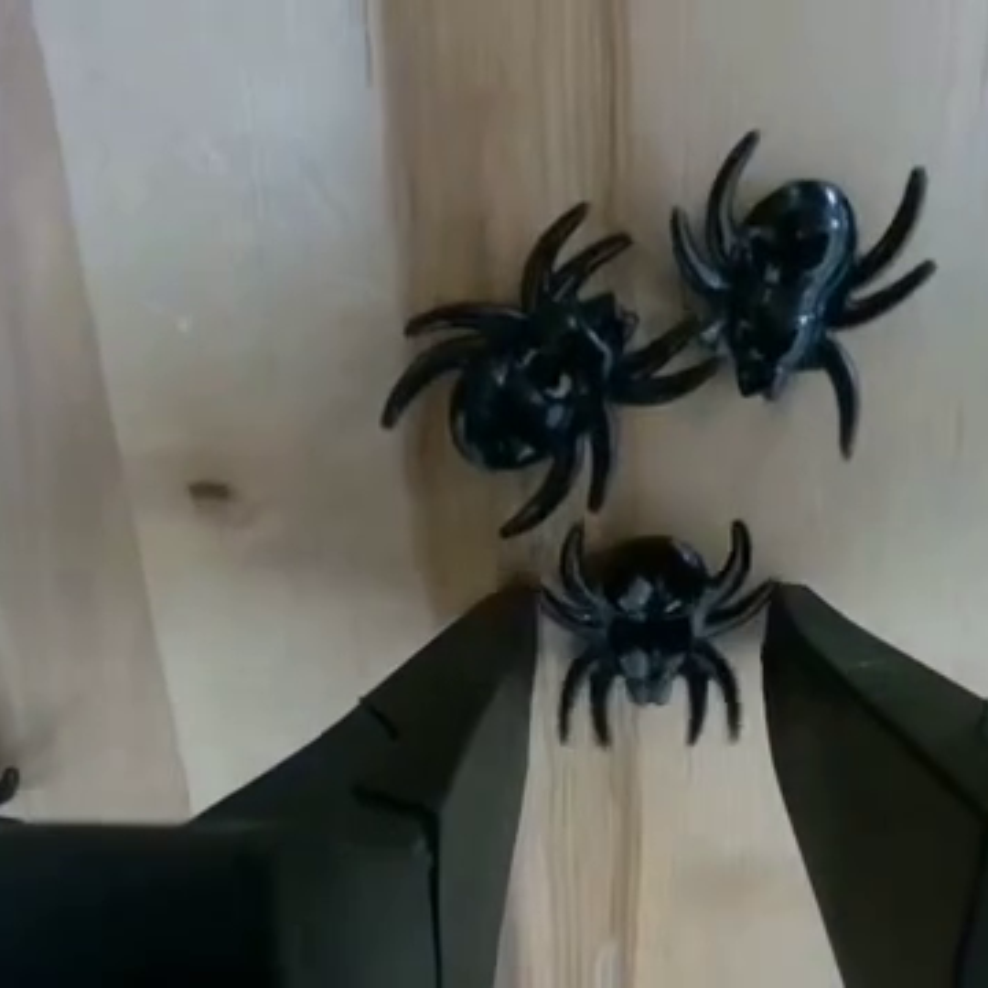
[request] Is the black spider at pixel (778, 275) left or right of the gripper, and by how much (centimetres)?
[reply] Right by 1.0 centimetres.
